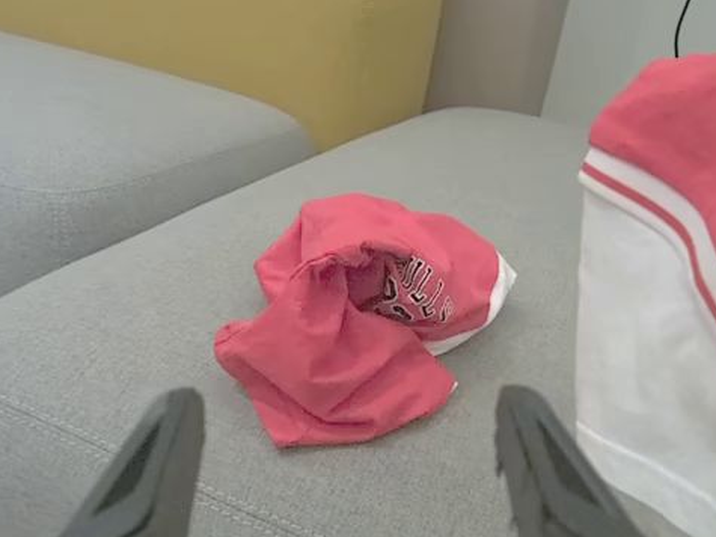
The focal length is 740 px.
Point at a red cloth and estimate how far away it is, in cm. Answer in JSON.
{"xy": [383, 281], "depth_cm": 43.5}
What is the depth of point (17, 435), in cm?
44.9
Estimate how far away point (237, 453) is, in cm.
41.9
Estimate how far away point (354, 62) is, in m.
1.157
